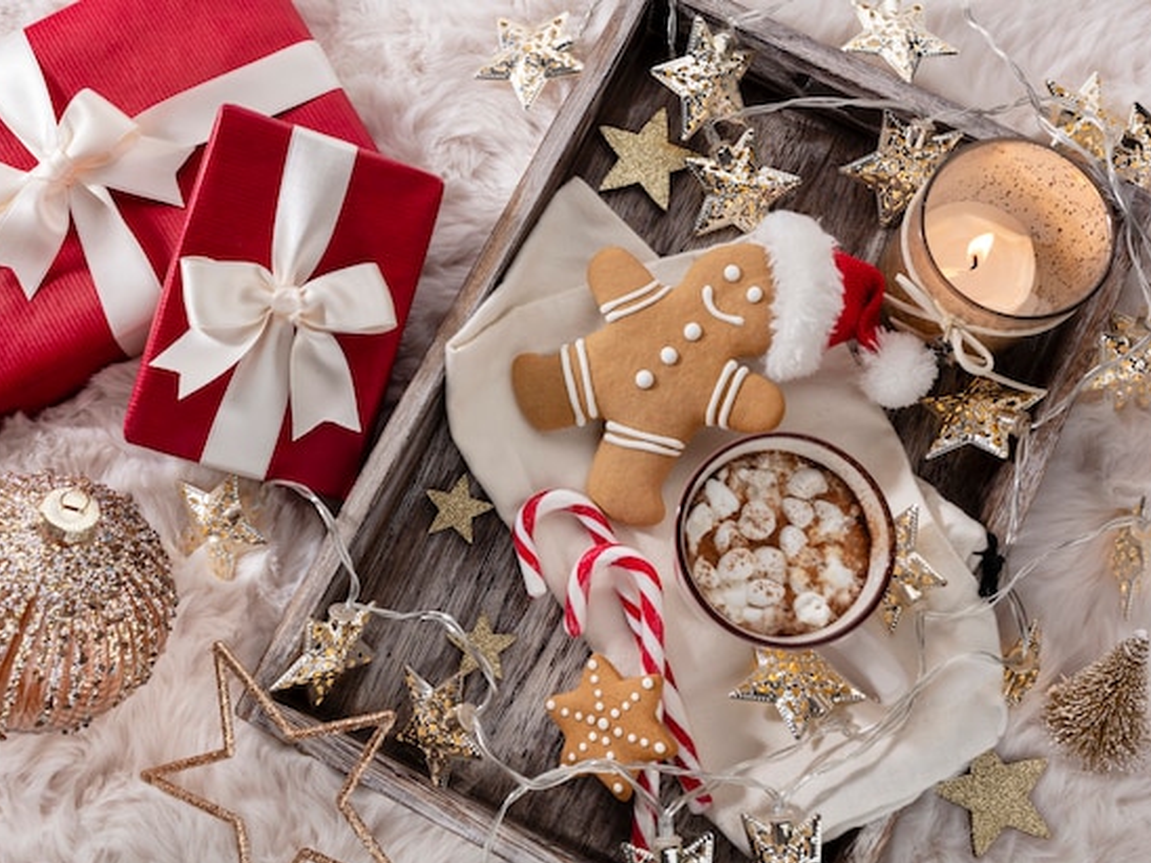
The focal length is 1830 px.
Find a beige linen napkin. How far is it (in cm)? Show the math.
Location: (700, 641)
Edge pixels: (492, 295), (939, 780)
Size in the image = √((939 - 492)² + (780 - 295)²) = 660 px
Actual size ≈ 26.9 cm
Distance = focal length · actual size / size in the image = 1830 · 26.9 / 660 = 74.6 cm
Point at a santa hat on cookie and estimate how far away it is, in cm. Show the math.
Location: (834, 313)
Edge pixels: (759, 225), (912, 402)
Size in the image = √((912 - 759)² + (402 - 225)²) = 234 px
Actual size ≈ 9.3 cm
Distance = focal length · actual size / size in the image = 1830 · 9.3 / 234 = 72.7 cm
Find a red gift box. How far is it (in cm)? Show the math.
Location: (284, 305)
Edge pixels: (229, 469), (335, 141)
Size in the image = √((335 - 229)² + (469 - 141)²) = 345 px
Actual size ≈ 14.1 cm
Distance = focal length · actual size / size in the image = 1830 · 14.1 / 345 = 74.8 cm
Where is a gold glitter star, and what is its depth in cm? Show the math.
Location: (797, 687)
Edge pixels: (746, 679), (866, 698)
Size in the image = √((866 - 746)² + (698 - 679)²) = 121 px
Actual size ≈ 4.8 cm
Distance = focal length · actual size / size in the image = 1830 · 4.8 / 121 = 72.6 cm
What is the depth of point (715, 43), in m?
0.771
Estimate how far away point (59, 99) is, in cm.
77.5
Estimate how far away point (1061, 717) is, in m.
0.760
